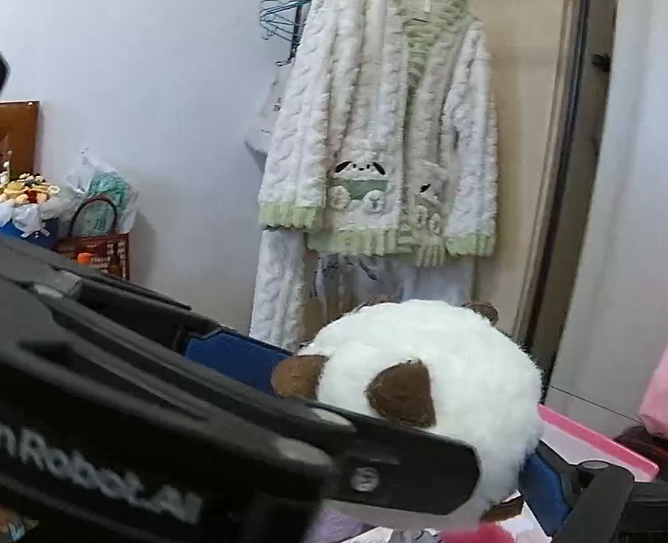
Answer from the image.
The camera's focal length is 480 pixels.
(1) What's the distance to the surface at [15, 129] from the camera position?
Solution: 1055 mm
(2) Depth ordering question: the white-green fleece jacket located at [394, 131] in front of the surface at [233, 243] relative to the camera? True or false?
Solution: True
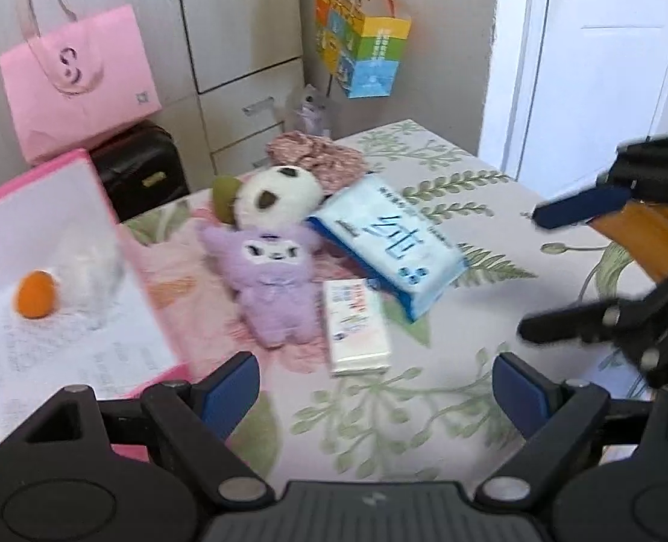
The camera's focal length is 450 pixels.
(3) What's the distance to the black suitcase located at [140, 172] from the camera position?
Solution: 855 mm
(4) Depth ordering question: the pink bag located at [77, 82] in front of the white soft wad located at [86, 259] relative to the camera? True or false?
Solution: False
